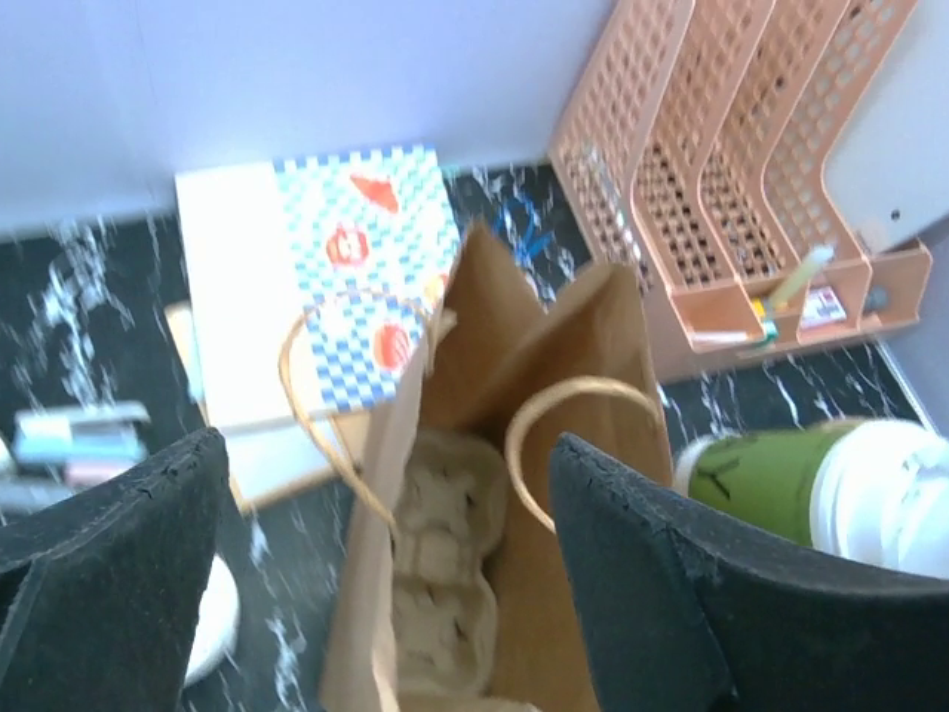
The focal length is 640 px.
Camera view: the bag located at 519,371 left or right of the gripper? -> Right, no doubt.
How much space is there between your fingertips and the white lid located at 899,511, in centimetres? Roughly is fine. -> Around 26 cm to the white lid located at 899,511.
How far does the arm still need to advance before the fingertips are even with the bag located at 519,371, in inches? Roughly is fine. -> Close to 8 in.
